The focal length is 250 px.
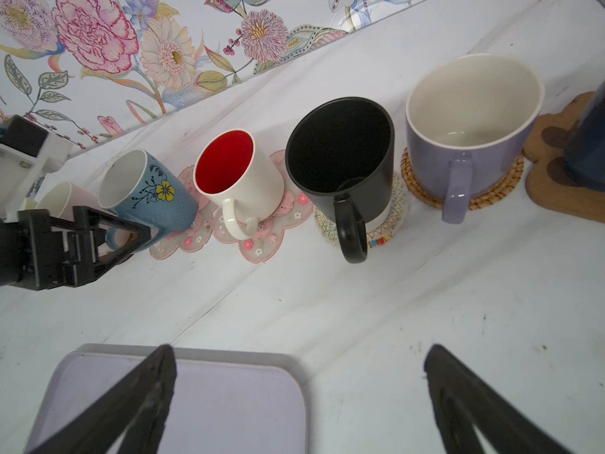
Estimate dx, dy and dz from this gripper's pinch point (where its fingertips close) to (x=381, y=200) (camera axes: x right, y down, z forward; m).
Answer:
(0.070, -0.067, 0.120)

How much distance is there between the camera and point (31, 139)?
0.764ft

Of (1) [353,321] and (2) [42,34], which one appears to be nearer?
(1) [353,321]

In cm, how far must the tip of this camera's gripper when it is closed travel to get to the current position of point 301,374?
17.6

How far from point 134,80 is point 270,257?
0.50 metres

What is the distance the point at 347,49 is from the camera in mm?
401

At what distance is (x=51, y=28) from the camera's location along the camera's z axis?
436mm

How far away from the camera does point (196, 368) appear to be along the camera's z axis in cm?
29.0

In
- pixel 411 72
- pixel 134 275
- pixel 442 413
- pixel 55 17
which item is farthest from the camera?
pixel 55 17

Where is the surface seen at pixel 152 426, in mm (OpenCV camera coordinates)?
(-48, 60, 84)

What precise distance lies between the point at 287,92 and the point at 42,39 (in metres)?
0.48

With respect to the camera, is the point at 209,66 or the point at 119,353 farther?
the point at 209,66

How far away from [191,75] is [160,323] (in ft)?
1.50

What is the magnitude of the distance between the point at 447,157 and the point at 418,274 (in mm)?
106

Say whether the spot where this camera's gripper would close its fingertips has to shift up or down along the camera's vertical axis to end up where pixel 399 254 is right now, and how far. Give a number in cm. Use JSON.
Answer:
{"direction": "up", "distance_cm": 2.1}

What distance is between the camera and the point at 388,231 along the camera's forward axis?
264mm

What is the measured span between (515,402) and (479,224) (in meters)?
0.13

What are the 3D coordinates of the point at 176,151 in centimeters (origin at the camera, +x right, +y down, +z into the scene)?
(-24.1, -13.6, 47.5)

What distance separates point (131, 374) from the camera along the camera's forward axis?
78 millimetres

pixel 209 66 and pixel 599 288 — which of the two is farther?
pixel 209 66

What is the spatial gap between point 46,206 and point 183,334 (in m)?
0.28

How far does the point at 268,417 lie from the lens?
0.24m

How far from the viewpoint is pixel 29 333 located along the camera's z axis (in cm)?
43.5

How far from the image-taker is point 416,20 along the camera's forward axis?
36.8 cm

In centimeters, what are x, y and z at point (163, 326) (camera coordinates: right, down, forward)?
(-18.1, 12.0, 33.3)

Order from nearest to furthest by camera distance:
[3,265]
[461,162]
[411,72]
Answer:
[461,162], [3,265], [411,72]

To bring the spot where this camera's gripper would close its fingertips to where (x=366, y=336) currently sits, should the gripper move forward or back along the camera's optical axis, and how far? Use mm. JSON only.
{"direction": "forward", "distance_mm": 144}
